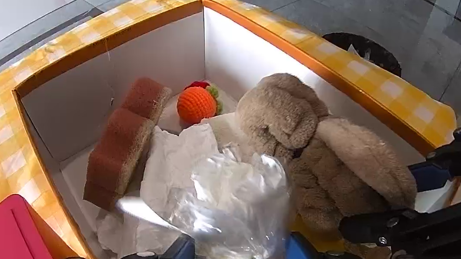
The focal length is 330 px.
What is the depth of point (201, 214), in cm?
13.9
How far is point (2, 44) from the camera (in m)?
1.147
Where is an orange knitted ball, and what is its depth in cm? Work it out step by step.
Pixel: (195, 103)
Edges: (177, 112), (213, 96)
Size in the image = √((213 − 177)² + (112 − 96)²) = 39 px
Physical size ≈ 4.0 cm
Distance from the camera = focal length × physical size / size in the image = 330 × 4.0 / 39 = 33.8 cm
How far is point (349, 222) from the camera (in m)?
0.174
